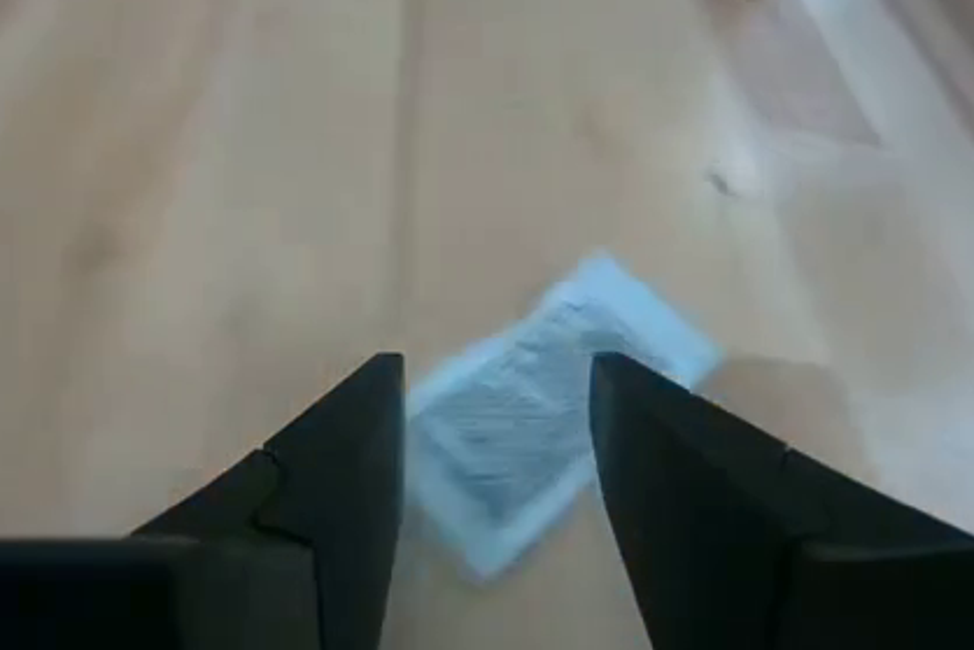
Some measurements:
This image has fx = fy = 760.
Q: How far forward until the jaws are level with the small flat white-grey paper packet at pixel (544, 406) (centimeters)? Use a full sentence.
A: For the fingertips to be even with the small flat white-grey paper packet at pixel (544, 406), the arm must advance 1.9 cm.
